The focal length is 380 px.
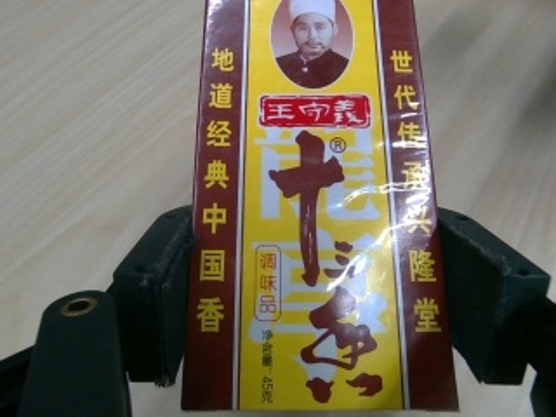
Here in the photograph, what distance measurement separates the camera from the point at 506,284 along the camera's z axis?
6.3 centimetres

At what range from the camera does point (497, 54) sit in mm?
221

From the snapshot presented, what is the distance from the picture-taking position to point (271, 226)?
0.079m

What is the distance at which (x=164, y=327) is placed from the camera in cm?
6.4

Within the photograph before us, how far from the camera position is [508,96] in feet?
0.674

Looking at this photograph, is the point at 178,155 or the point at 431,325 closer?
the point at 431,325

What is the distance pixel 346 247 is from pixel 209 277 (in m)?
0.029

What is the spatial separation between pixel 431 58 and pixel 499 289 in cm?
19.8

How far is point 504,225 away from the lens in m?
0.169

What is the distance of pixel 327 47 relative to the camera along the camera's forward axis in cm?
9.1

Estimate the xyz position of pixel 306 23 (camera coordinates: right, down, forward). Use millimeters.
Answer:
(7, -46, 93)

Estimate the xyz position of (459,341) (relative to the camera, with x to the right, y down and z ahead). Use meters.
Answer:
(0.037, 0.027, 0.076)

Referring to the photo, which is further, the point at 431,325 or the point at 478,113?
the point at 478,113

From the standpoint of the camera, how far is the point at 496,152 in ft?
0.619

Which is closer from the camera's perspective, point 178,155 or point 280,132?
point 280,132

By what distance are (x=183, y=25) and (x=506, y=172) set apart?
0.722 feet

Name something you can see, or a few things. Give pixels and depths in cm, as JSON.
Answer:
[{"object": "box", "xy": [313, 216], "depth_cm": 7.9}]

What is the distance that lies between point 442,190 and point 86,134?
0.195 m
